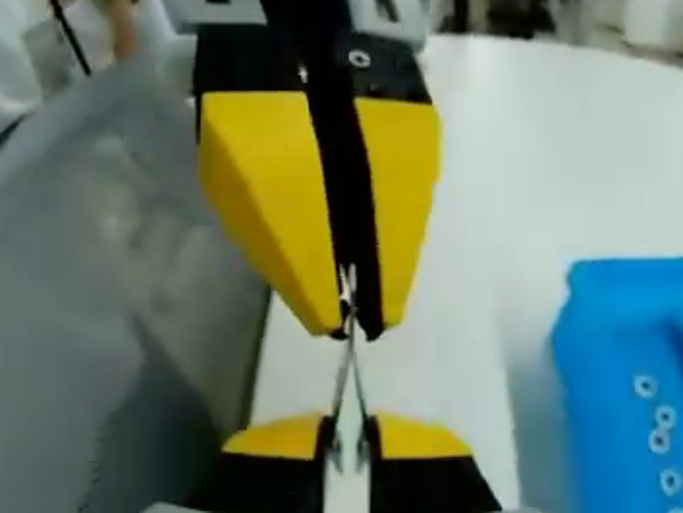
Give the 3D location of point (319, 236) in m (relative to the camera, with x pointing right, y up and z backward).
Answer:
(-0.004, 0.003, -0.071)

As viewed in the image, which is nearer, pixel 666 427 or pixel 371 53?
pixel 371 53

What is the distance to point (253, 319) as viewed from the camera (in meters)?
0.245

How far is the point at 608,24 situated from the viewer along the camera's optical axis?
9.636 feet

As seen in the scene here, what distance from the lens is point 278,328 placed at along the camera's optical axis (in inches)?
9.08

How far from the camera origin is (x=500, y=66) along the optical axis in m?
0.518

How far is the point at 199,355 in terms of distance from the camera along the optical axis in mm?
209

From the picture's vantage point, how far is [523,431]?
17.8 centimetres

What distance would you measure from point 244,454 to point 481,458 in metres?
0.137

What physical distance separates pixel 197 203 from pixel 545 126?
0.360m

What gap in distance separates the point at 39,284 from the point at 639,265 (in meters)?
0.298

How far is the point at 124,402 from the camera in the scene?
0.169 meters

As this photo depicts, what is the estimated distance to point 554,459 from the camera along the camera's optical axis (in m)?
0.164

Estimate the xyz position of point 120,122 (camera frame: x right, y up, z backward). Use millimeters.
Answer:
(-122, 71, -192)

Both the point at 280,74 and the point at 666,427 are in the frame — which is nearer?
the point at 280,74

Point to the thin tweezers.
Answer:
(340,400)

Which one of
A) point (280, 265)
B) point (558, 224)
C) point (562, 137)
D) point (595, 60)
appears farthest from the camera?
point (595, 60)

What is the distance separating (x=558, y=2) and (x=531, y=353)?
2226mm
